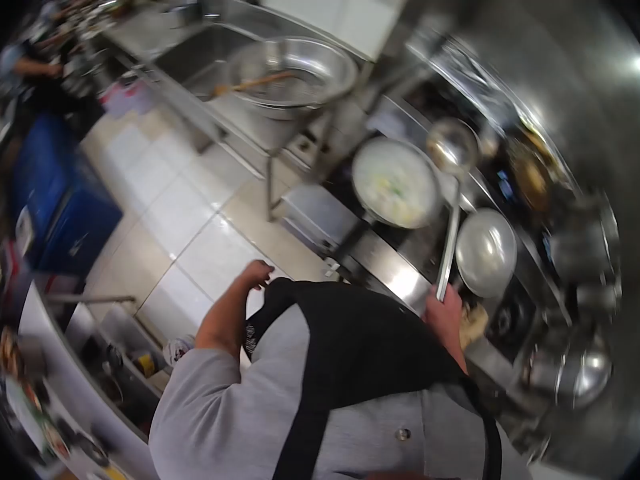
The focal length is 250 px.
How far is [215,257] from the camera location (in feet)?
4.123

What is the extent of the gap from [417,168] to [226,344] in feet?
2.266

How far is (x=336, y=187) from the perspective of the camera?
71.1 cm

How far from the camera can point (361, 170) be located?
0.665m

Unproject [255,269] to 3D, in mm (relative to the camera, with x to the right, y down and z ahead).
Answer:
(-169, 76, 624)

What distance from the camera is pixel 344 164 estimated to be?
720 mm

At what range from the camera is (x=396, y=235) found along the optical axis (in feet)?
2.278

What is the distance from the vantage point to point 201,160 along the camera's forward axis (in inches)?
55.96

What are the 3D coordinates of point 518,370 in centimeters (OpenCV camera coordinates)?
(91.1, 61.7, 73.8)

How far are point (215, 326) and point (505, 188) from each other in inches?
42.60

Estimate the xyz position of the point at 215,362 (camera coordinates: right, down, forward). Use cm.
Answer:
(-13.2, 15.3, 26.1)

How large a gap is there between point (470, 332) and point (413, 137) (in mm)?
731

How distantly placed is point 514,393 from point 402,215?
3.521 ft

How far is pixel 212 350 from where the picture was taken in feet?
0.983

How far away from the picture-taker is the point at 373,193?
663mm

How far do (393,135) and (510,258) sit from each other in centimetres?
63.3

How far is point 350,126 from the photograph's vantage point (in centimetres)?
85.7
